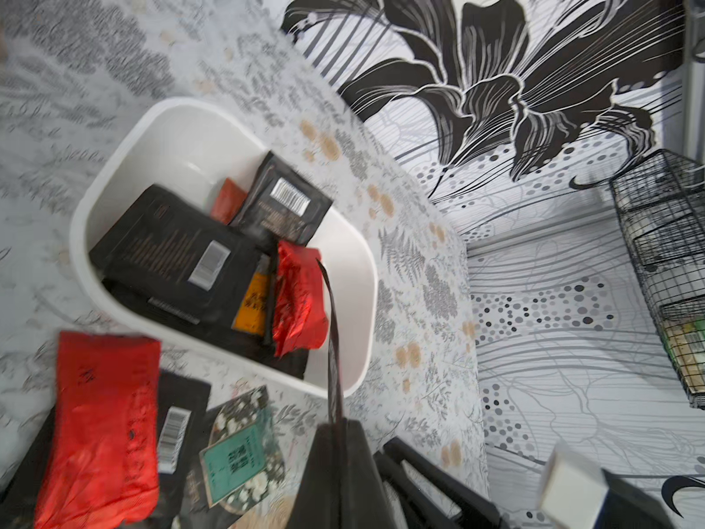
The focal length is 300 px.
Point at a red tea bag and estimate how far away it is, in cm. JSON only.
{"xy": [301, 324], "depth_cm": 24.5}
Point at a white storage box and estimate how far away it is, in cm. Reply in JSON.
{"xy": [187, 147], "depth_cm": 24.2}
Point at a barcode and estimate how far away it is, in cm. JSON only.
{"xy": [172, 434], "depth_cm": 20.4}
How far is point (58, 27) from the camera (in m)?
0.217
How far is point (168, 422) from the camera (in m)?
0.205
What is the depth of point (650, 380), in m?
0.535
